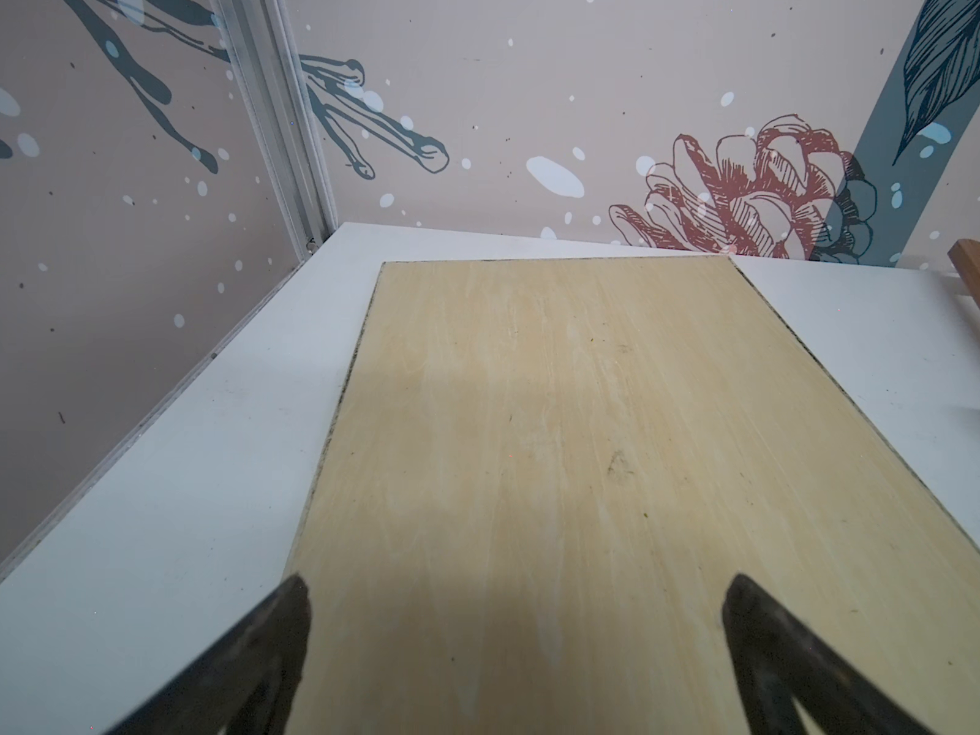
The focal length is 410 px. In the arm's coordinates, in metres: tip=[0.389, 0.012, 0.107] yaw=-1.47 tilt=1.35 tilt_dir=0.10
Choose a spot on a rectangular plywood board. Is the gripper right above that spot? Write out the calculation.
Rectangular plywood board: pixel (596, 442)
Spot straight below the gripper: (509, 696)
Gap right in the picture ≈ 0.047 m
Gap up in the picture ≈ 0.103 m
Picture right, in the arm's axes = (cos(yaw), sin(yaw)) = (cos(-1.47), sin(-1.47)) = (0.101, -0.995)
Picture up, in the arm's axes = (-sin(yaw), cos(yaw)) = (0.995, 0.101)
Move = gap right · picture right + gap up · picture up = 0.047 · (0.101, -0.995) + 0.103 · (0.995, 0.101) = (0.107, -0.036) m
New position = tip + move = (0.389, 0.012) + (0.107, -0.036) = (0.496, -0.024) m
Distance to move = √(0.107² + (-0.036)²) = 0.113 m
Lined up (within 0.02 m)? 0.113 ≥ 0.02, so no
